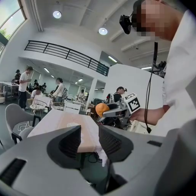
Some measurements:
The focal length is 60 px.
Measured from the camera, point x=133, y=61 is 5.26 metres away.
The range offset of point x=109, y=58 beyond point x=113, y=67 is 1.36 metres.
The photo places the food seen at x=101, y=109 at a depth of 0.28 metres.
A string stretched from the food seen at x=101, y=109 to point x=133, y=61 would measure 7.55 metres.
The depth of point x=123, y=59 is 4.90 metres.
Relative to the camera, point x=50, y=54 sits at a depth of 2.17 metres.
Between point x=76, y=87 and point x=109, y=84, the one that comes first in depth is point x=109, y=84.
